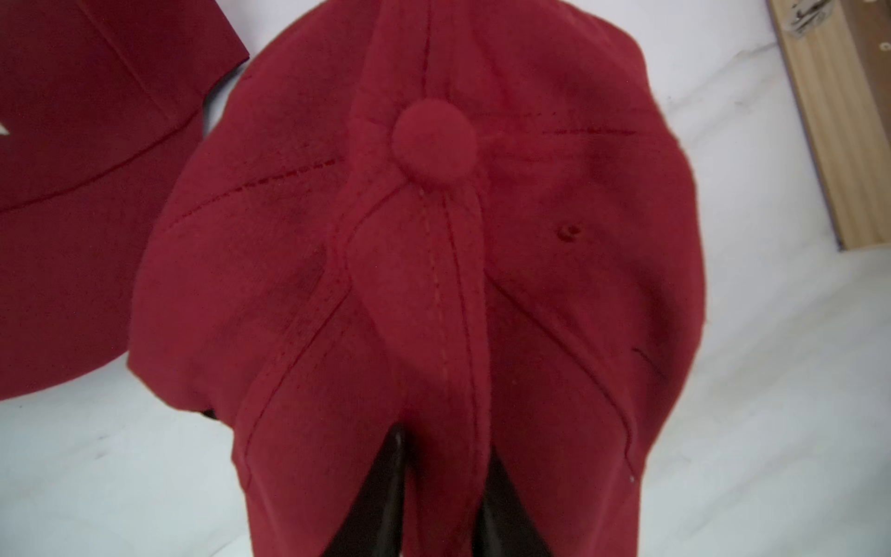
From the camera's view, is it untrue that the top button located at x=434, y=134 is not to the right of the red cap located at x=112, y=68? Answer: Yes.
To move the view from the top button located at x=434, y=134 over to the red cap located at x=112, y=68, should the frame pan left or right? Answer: Left.
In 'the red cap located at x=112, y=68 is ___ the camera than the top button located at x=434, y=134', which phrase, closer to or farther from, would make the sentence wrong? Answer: Closer to.
